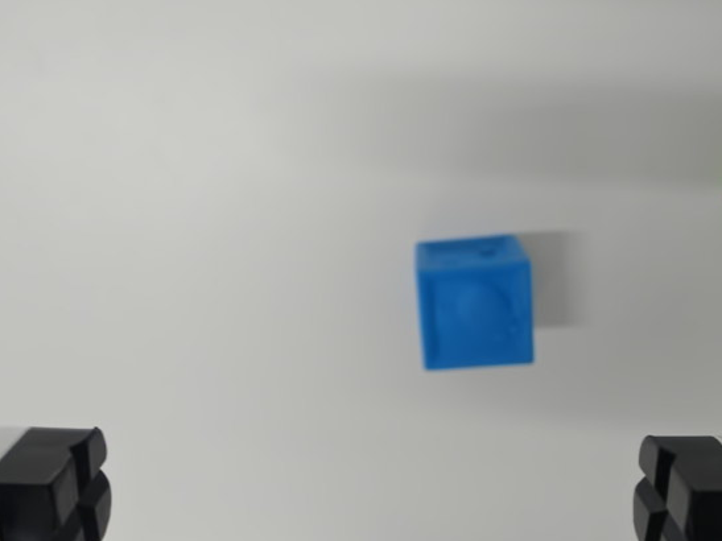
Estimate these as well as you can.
**Could you work out the distance between point (366,202) and point (330,66)?
(A) 212mm (B) 42mm (C) 123mm (D) 72mm**
D

**Along the viewing direction, how far away is point (240,232)?
(A) 704mm (B) 102mm (C) 194mm (D) 369mm**
D

**Checking: how far is point (19,8) from my camera right now?
(A) 3183mm (B) 726mm (C) 1520mm (D) 347mm**
D

**What's the distance to point (623,203) from the camera position?
(A) 200mm (B) 611mm (C) 350mm (D) 115mm**
C

**need distance point (19,8) to point (268,116)
(A) 134mm (B) 74mm**
A

**What depth does the camera see point (268,116) at?
(A) 352mm (B) 180mm**
A

**If you measured straight from point (399,407) to point (240,232) with a ruler, what would you get?
(A) 211mm (B) 328mm (C) 135mm**
C

